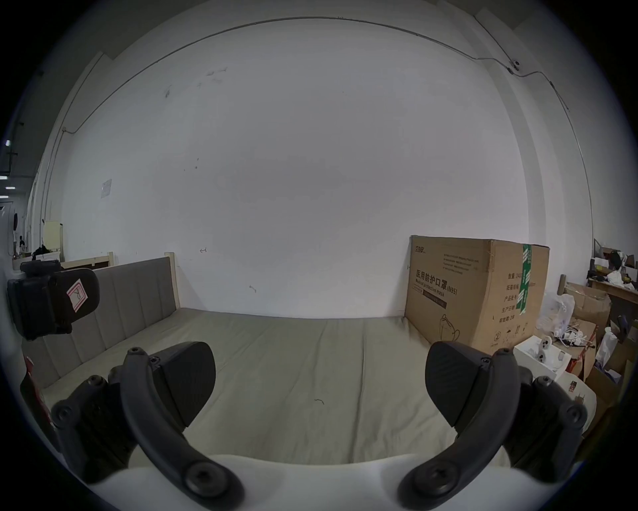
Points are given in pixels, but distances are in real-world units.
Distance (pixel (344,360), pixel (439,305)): 47.6 centimetres
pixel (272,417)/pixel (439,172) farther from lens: pixel (439,172)
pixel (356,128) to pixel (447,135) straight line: 67.2 centimetres
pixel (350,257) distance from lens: 103.5 centimetres
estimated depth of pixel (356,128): 94.8 centimetres
